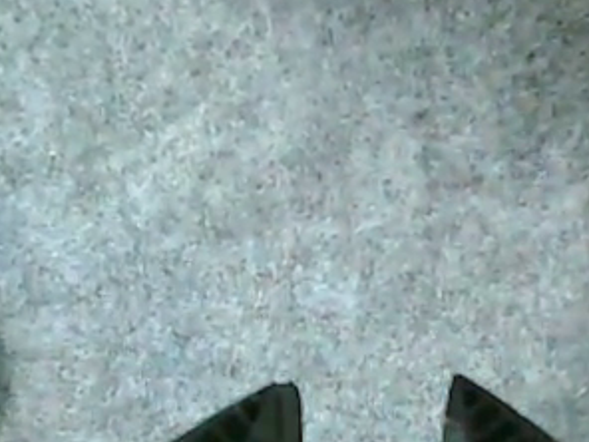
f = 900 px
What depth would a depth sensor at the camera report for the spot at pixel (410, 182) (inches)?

6.9

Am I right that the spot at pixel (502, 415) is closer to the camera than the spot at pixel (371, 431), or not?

yep

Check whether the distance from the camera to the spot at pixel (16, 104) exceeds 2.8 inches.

yep

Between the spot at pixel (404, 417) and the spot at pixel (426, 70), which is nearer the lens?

spot at pixel (426, 70)

